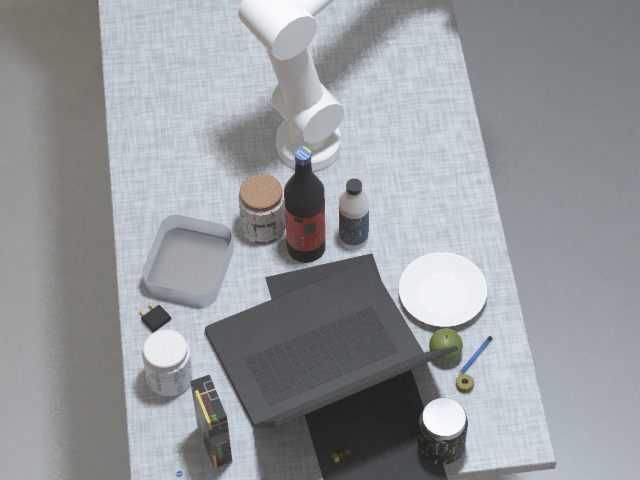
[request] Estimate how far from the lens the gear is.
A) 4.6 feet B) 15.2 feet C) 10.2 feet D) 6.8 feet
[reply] C
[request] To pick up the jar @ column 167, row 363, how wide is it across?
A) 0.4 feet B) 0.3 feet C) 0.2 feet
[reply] B
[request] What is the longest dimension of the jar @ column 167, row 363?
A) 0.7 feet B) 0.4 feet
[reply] B
